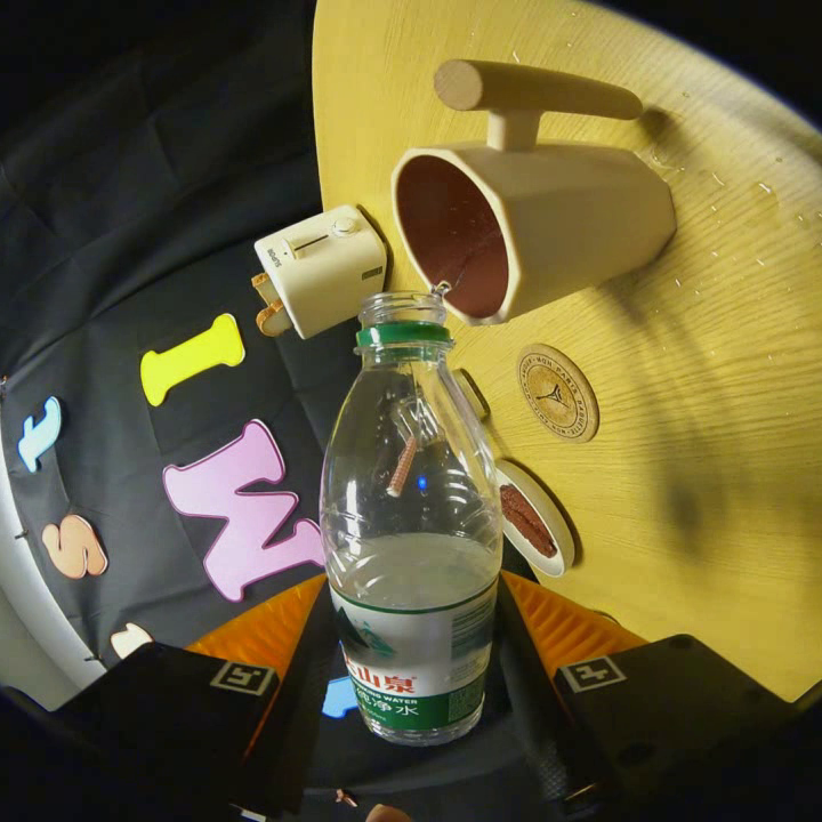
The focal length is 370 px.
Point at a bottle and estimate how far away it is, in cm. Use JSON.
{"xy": [408, 486], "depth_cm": 10.0}
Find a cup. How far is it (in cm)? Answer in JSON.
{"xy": [530, 218], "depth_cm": 8.9}
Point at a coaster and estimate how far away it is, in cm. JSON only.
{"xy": [550, 378], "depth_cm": 29.3}
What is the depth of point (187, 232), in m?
0.755
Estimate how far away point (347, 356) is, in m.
0.757
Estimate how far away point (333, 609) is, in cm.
11.3
